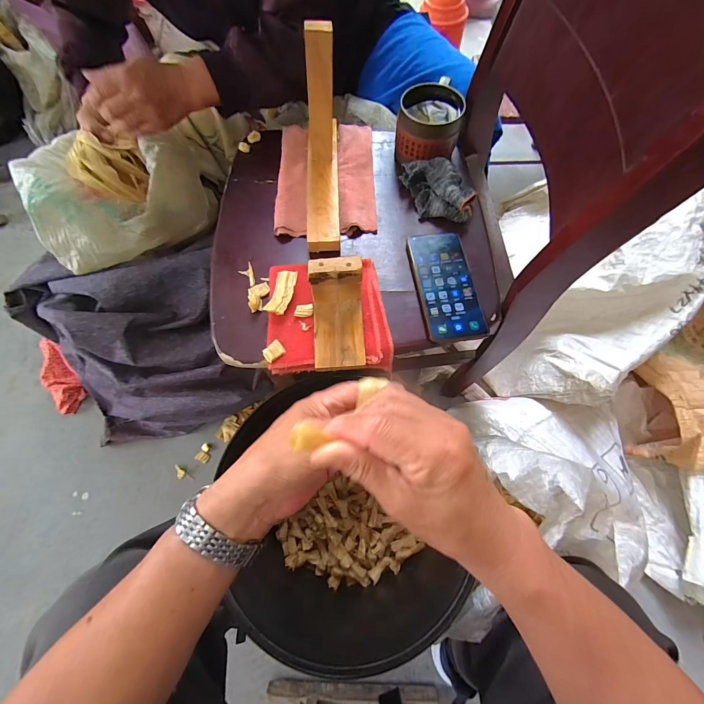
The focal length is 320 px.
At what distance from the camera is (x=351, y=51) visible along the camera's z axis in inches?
27.58

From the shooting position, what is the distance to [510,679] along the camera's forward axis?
303 mm

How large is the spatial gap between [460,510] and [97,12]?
3.161 feet

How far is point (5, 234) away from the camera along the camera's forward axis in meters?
1.125

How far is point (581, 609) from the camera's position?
197mm

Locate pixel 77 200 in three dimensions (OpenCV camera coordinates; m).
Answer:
(-0.397, -0.219, 0.462)

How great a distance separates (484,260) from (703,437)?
25.45 inches

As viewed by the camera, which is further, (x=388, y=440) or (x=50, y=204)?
(x=50, y=204)

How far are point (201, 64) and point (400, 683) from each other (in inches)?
43.18

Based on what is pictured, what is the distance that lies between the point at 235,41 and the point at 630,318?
2.893 feet

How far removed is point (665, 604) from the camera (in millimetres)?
653

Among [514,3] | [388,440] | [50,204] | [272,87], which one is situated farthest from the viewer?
[272,87]

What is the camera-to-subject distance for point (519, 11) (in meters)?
0.379

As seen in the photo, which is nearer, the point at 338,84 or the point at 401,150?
the point at 401,150

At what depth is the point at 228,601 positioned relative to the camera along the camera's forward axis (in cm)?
33.7

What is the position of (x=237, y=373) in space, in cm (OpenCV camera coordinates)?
(-21.6, 4.1, 60.2)

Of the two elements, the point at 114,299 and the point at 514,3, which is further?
the point at 114,299

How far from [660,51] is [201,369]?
0.659m

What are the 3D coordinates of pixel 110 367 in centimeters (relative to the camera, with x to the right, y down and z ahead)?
(-40.2, 2.6, 53.3)

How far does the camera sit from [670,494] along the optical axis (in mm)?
729

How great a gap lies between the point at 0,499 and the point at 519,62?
4.147ft

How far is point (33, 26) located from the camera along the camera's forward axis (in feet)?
3.497

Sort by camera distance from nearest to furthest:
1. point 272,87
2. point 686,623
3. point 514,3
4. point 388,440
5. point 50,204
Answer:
point 388,440
point 514,3
point 50,204
point 272,87
point 686,623
